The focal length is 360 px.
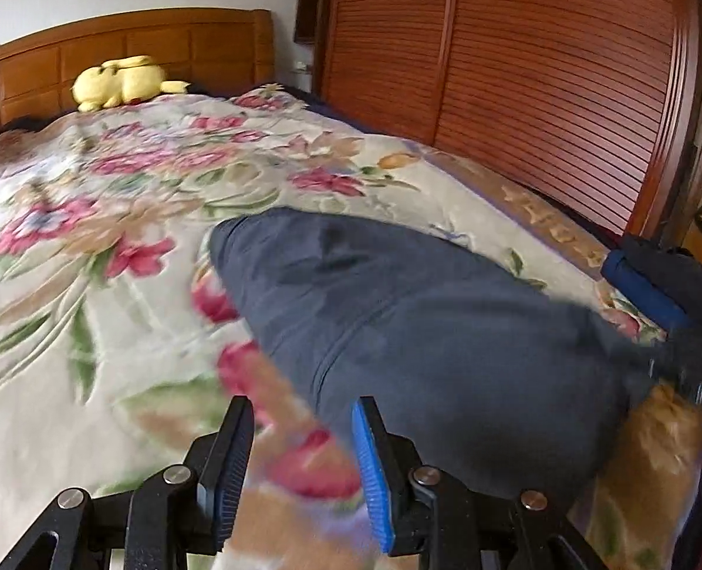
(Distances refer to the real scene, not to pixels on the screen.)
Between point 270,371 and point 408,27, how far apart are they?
1.205 meters

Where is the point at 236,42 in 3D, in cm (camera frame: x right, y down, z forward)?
(-50.6, -120.3, 141.4)

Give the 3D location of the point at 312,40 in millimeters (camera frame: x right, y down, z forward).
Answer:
(-151, -1271, 1558)

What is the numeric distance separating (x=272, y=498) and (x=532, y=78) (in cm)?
99.1

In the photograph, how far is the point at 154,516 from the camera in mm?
56

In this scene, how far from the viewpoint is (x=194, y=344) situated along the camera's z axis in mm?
292

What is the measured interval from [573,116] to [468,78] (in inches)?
13.43

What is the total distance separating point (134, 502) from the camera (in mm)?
59

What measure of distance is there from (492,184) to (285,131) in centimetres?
55.7

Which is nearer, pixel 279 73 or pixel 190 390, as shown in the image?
pixel 190 390

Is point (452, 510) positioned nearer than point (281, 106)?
Yes

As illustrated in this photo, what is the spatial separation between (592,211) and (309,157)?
0.674 m

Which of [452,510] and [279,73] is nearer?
[452,510]

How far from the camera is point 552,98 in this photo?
0.701 m

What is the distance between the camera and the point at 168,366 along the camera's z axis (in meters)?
0.267

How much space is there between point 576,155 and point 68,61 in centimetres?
185.2

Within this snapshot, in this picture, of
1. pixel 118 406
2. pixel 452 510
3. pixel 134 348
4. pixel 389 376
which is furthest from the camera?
pixel 134 348

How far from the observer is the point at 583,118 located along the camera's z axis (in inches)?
25.64

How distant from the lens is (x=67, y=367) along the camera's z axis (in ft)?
0.774

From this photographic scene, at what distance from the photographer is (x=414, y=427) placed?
15.7cm

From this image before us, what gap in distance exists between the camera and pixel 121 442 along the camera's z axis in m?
0.198

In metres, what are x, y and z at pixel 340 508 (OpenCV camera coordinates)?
(-0.003, 0.140, 0.197)

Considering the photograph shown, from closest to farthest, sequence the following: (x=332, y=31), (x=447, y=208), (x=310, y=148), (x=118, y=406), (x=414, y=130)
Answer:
(x=118, y=406)
(x=447, y=208)
(x=310, y=148)
(x=414, y=130)
(x=332, y=31)
